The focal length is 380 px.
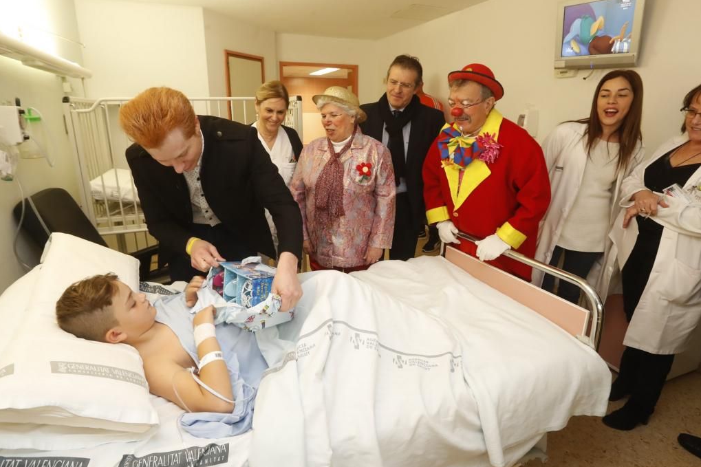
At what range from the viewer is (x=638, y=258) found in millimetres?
1972

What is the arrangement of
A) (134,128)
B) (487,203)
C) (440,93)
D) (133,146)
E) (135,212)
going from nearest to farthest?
(134,128), (133,146), (487,203), (135,212), (440,93)

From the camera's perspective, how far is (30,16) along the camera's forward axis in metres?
2.49

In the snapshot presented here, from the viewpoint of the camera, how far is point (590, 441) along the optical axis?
76.4 inches

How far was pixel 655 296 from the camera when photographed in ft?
6.15

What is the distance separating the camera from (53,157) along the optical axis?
2.65 m

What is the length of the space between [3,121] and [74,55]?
2.21m

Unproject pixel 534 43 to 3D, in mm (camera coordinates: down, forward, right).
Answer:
(-1736, 3457, 1677)

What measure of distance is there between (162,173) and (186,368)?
751 mm

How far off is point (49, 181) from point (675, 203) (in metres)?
3.62

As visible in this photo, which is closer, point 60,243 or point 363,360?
point 363,360

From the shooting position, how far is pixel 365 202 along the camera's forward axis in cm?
211

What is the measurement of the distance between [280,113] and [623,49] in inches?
93.6

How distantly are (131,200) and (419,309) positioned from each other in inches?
101

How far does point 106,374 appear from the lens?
3.46 feet

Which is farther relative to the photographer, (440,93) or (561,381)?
(440,93)

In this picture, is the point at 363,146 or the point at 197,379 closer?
the point at 197,379

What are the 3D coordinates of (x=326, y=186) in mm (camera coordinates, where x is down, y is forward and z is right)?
(-254, 2044, -132)

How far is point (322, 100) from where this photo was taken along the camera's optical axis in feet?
6.63

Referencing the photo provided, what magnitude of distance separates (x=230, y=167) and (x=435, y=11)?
12.8 ft

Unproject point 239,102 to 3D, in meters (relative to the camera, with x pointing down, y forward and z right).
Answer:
(-1.72, 4.90, -1.45)

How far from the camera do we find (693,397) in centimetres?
227

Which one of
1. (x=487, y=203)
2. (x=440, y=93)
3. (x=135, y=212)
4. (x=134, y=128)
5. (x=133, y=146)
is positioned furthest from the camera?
(x=440, y=93)
